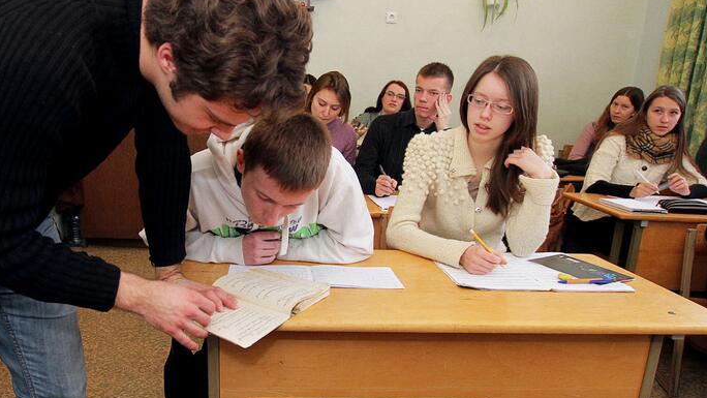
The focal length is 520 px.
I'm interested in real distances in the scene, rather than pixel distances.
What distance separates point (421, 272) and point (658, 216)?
141 cm

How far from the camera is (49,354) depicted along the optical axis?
3.04 feet

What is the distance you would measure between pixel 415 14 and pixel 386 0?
28 cm

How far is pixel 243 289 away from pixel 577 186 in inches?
127

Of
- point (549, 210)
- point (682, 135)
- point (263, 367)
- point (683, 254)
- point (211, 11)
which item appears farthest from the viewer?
point (682, 135)

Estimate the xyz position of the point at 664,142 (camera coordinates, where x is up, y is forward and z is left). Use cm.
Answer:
(31, 288, -167)

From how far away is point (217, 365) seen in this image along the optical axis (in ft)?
3.26

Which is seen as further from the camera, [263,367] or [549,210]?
[549,210]

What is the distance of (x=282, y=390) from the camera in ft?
3.41

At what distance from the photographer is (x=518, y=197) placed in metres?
1.59

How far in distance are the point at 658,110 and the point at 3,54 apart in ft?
9.95

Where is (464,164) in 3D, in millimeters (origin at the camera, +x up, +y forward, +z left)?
(106, 1623, -343)

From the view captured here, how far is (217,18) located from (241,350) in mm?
644

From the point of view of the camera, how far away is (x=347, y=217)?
135cm

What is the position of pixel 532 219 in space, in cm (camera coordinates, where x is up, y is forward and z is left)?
(-6, 151, -51)

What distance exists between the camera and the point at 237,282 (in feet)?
3.56

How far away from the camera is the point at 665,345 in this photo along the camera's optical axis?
255 cm

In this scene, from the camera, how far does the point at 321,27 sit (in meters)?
4.52

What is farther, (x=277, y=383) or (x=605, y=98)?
(x=605, y=98)

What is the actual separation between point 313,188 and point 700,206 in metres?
1.93

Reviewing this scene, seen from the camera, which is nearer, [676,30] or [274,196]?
[274,196]

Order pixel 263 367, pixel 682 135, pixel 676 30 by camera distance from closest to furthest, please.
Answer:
1. pixel 263 367
2. pixel 682 135
3. pixel 676 30

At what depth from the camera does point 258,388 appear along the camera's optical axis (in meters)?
1.03
